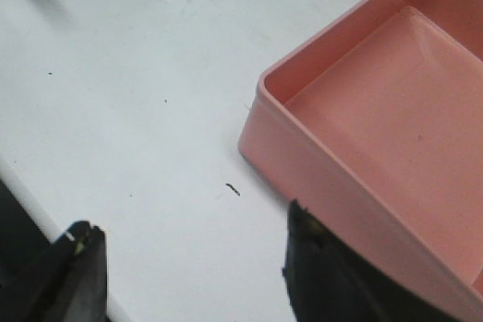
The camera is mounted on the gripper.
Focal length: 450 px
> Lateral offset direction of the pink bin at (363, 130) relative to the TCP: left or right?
The lateral correction needed for the pink bin is to the right.
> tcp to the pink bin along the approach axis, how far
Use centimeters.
Ignoring sideways offset, the pink bin is ahead of the fingertips along the tool axis by 30.8 cm.
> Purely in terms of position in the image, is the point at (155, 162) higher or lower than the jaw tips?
The point at (155, 162) is higher in the image.
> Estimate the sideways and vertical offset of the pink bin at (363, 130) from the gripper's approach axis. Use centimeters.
In the tool frame, pointing the fingers straight at the pink bin at (363, 130) calls for a shift of 16.4 cm right and 8.5 cm down.
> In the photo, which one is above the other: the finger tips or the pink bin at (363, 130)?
In the photo, the pink bin at (363, 130) is above the finger tips.
